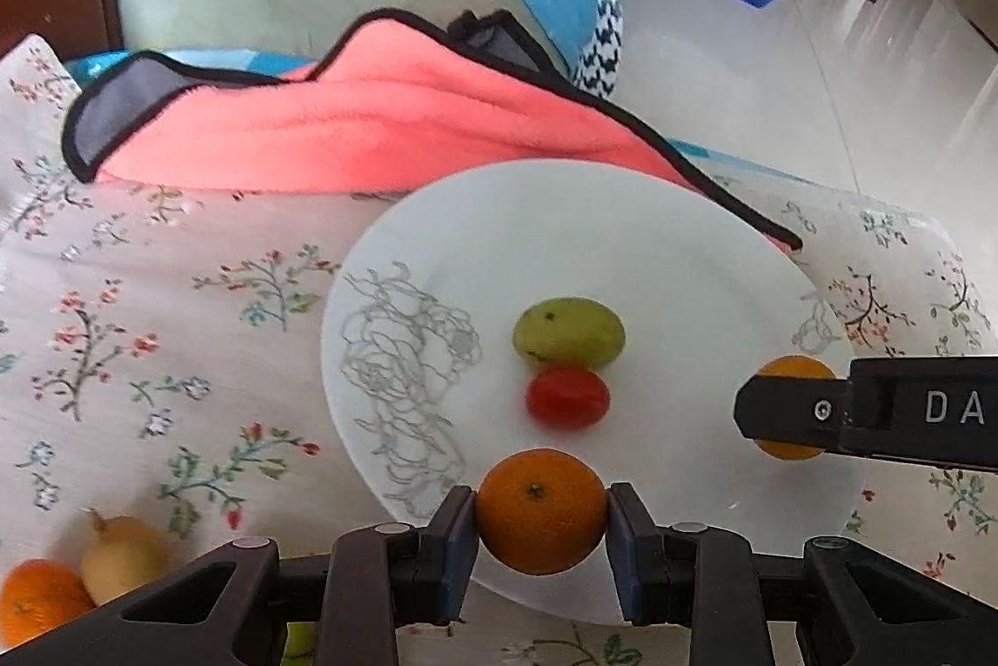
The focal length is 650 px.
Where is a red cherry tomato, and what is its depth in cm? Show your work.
Position in the image: (568, 398)
Edge pixels: (524, 398), (610, 398)
Apparent size = 610 - 524 = 86 px
Actual size ≈ 2.8 cm
Distance = focal length · actual size / apparent size = 650 · 2.8 / 86 = 21.2 cm
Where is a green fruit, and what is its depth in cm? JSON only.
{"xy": [568, 333], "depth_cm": 21.3}
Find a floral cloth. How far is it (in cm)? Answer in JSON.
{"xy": [111, 309], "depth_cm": 20.8}
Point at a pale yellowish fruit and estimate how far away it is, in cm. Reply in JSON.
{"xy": [122, 559], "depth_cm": 14.0}
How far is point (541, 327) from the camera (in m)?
0.213
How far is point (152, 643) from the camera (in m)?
0.061
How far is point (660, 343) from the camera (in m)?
0.250
